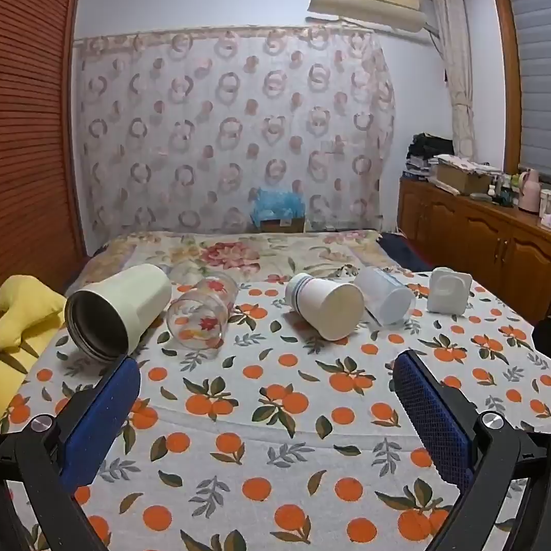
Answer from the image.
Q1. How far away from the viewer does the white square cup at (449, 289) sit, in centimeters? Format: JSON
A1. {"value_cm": 40.1}

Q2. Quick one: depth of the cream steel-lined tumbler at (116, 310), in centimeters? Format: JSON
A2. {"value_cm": 28.4}

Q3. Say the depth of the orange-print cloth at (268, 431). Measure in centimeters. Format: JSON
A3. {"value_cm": 24.4}

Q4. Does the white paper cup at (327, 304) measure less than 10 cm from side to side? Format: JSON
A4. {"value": true}

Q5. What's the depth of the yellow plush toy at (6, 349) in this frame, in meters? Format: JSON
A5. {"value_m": 0.406}

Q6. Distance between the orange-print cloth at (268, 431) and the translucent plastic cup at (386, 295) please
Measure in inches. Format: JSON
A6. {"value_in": 8.6}

